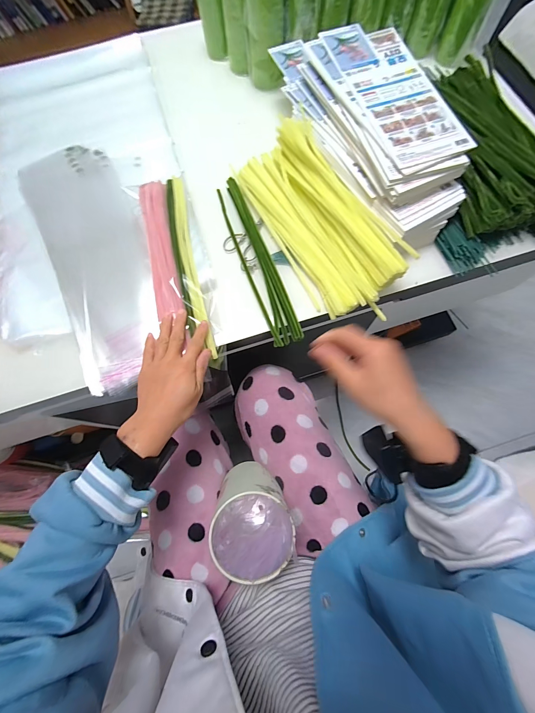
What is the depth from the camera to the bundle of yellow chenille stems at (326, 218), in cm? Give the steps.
Edge pixels: (251, 159), (385, 319)
Physical size across the view ≈ 31.0 cm
Size in pixels = √((385 - 251)² + (319 - 159)²) = 209 px
Focal length ≈ 300 px
Distance from the camera = focal length × physical size / size in pixels = 300 × 31.0 / 209 = 44.5 cm
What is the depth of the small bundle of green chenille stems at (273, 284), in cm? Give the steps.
Edge pixels: (226, 181), (293, 342)
Physical size across the view ≈ 26.3 cm
Size in pixels = √((293 - 226)² + (342 - 181)²) = 174 px
Distance from the camera = focal length × physical size / size in pixels = 300 × 26.3 / 174 = 45.3 cm
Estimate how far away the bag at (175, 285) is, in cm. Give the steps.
Edge pixels: (176, 178), (216, 368)
Physical size across the view ≈ 28.7 cm
Size in pixels = √((216 - 176)² + (368 - 178)²) = 194 px
Distance from the camera = focal length × physical size / size in pixels = 300 × 28.7 / 194 = 44.4 cm
